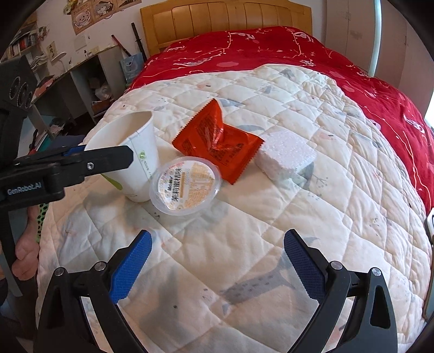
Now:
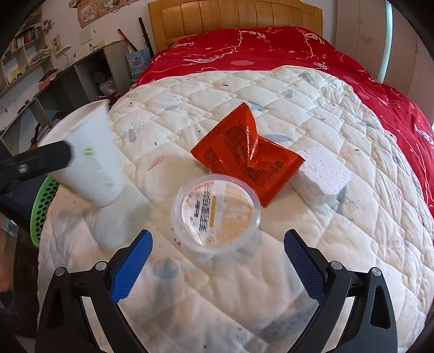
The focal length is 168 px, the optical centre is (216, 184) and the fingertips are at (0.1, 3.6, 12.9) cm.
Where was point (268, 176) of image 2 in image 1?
[230, 155]
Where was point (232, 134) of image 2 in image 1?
[202, 125]
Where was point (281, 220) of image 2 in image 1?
[246, 194]
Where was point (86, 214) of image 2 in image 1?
[85, 201]
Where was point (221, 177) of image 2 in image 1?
[191, 158]
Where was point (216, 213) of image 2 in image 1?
[185, 185]
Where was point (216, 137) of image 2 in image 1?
[191, 129]
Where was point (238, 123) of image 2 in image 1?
[207, 115]
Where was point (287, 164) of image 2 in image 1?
[247, 145]
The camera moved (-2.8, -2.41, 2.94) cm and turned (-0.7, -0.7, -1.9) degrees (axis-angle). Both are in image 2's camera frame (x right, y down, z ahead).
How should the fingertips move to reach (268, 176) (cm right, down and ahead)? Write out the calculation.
In image 1: (230, 155)
Lens distortion: small
With the camera's turn undone = (230, 155) rotated by (0.7, 0.7, 1.9) degrees = (233, 153)
Parallax in x = 233 - 268 = -35 px
Pixels from centre = 233 - 216 = 17 px
Depth = (focal length * move right - pixels from centre * move ahead) / parallax = (168 * (-2.8) - 17 * 2.94) / (-35) = (-470.4 - 49.98) / (-35) = -520.38 / (-35) = 14.9 cm
Right of the camera: about 4.8 cm
Down from the camera: about -0.8 cm
Offset = (right, down, depth) - fingertips = (4.8, -0.8, 14.9) - (0.1, 3.6, 12.9) = (4.7, -4.4, 2.0) cm
Is that point where the fingertips would close? no
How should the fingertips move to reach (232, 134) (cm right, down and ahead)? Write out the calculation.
In image 1: (202, 125)
Lens distortion: small
With the camera's turn undone = (202, 125) rotated by (0.7, 0.7, 1.9) degrees = (206, 122)
Parallax in x = 206 - 232 = -26 px
Pixels from centre = 206 - 216 = -10 px
Depth = (focal length * move right - pixels from centre * move ahead) / parallax = (168 * (-2.8) - (-10) * 2.94) / (-26) = (-470.4 - (-29.4)) / (-26) = -441 / (-26) = 17.0 cm
Right of the camera: about 1.6 cm
Down from the camera: about -5.3 cm
Offset = (right, down, depth) - fingertips = (1.6, -5.3, 17.0) - (0.1, 3.6, 12.9) = (1.5, -8.9, 4.1) cm
Is that point where the fingertips would close? no
